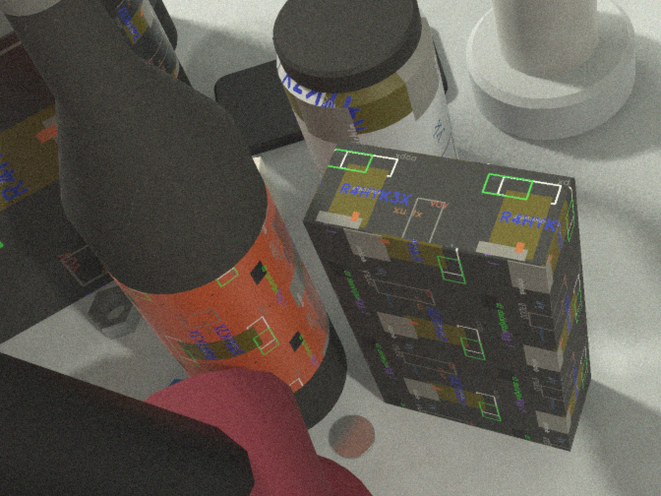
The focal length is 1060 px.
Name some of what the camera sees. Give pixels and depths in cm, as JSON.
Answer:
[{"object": "jar", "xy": [362, 76], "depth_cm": 49.1}, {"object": "box", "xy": [459, 286], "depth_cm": 40.8}, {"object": "coin", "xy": [352, 437], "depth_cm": 53.6}, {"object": "nut", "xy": [106, 305], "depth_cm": 61.2}]

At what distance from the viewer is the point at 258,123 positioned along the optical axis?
2.163 ft

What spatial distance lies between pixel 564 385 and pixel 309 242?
20.1 centimetres

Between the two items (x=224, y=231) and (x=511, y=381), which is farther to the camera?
(x=511, y=381)

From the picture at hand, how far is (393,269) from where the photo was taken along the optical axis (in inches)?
16.34

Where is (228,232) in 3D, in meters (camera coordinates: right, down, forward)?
(-0.040, -0.006, 0.413)

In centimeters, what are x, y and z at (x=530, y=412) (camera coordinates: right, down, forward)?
(9.1, 7.5, 48.6)

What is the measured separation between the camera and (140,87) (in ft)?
1.222

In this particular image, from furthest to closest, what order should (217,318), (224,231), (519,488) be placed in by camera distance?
(519,488), (217,318), (224,231)

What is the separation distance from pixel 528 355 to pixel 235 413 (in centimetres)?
12.2

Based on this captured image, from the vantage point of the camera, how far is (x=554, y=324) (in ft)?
1.337

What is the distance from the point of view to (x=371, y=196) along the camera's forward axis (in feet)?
1.335

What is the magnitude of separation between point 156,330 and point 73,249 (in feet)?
0.486

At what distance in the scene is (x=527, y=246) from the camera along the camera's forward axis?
14.90 inches

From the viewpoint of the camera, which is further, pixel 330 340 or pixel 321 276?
pixel 321 276

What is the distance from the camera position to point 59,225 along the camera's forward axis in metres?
0.577

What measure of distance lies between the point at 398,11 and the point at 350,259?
0.142 meters

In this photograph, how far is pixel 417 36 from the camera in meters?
0.502
